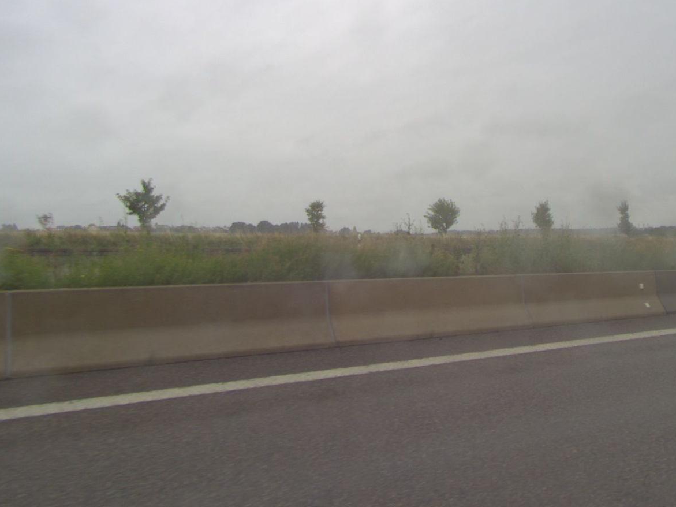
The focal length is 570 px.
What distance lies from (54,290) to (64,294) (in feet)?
0.36

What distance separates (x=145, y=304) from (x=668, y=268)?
976 cm

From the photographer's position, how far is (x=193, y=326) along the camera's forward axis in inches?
259

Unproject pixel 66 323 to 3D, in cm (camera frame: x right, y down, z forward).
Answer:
(-277, 68, 599)

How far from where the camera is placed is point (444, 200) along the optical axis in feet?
132

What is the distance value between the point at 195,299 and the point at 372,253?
8.94ft

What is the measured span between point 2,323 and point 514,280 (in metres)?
6.88

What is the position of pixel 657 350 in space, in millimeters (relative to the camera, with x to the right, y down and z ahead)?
(3832, 1122, 6700)

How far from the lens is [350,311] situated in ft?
24.9

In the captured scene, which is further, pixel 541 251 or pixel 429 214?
pixel 429 214

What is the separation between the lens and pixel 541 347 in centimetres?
711

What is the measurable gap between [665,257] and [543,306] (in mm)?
4394

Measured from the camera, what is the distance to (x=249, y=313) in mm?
6969

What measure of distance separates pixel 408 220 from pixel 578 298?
3221 mm

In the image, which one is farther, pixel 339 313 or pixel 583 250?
pixel 583 250

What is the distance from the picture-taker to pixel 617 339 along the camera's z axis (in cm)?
790

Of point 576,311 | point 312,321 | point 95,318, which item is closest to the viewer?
point 95,318

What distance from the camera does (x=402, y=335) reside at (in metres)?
7.69

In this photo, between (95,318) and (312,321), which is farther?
(312,321)

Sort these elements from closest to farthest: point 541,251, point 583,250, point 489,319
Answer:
point 489,319 < point 541,251 < point 583,250

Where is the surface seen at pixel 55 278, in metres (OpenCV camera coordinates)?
(-3.07, 0.25, 6.35)

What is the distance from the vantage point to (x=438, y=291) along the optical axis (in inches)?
324

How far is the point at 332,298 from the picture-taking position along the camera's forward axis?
24.4 ft
